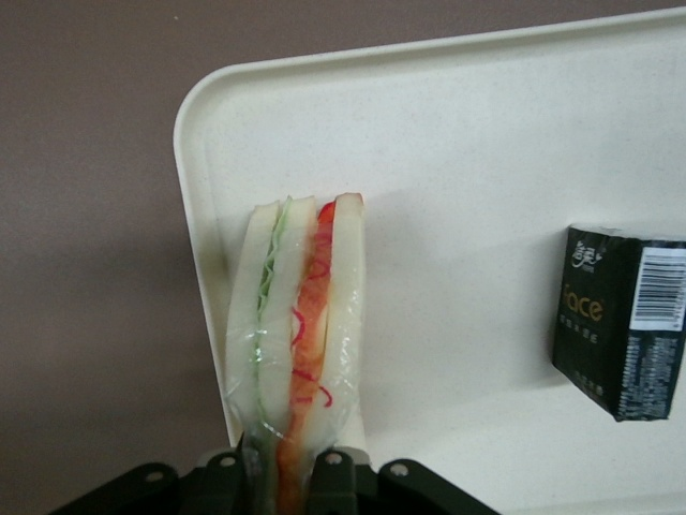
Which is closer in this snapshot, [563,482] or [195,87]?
[195,87]

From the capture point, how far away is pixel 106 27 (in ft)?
0.635

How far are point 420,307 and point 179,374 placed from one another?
0.437 feet

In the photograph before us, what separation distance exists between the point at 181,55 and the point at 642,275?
22.1cm

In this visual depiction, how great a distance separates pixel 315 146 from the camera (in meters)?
0.199

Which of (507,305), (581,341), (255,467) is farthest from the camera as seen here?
(507,305)

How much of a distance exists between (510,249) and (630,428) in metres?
0.122

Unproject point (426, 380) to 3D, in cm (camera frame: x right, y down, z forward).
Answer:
(4.2, 6.2, 21.9)

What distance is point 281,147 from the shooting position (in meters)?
0.200

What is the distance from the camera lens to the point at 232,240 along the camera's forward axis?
0.207 m

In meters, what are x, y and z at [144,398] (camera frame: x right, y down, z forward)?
(-0.110, 0.074, 0.225)

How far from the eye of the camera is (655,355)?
165mm

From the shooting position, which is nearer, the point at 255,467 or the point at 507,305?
the point at 255,467

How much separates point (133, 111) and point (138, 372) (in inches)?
5.30

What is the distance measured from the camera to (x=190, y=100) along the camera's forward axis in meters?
0.193

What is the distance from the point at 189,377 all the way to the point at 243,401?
11.4 cm

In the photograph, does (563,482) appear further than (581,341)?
Yes

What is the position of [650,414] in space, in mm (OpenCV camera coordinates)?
(124, 62, 168)

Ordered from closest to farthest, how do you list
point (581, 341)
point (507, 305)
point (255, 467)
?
point (255, 467), point (581, 341), point (507, 305)

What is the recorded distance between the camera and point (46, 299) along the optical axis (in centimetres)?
21.6

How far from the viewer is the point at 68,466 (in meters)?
0.232

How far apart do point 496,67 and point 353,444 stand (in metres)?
0.197

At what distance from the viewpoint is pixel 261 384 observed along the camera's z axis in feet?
0.406
